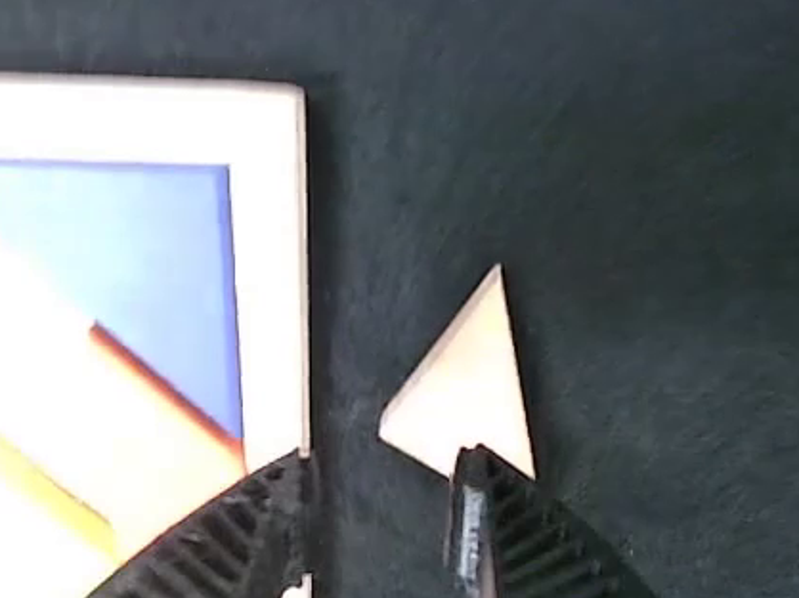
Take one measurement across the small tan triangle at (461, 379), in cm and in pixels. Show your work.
Physical size ≈ 2.1 cm
Edge pixels: (400, 390), (517, 371)
Apparent size = √((517 - 400)² + (390 - 371)²) = 119 px
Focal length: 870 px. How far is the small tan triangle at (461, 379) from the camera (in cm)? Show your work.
Distance from the camera = focal length × physical size / apparent size = 870 × 2.1 / 119 = 15.4 cm
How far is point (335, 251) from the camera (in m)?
0.142
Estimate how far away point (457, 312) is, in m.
0.146
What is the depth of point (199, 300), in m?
0.141
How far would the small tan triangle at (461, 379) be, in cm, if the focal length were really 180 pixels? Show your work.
Distance from the camera = focal length × physical size / apparent size = 180 × 2.1 / 119 = 3.2 cm
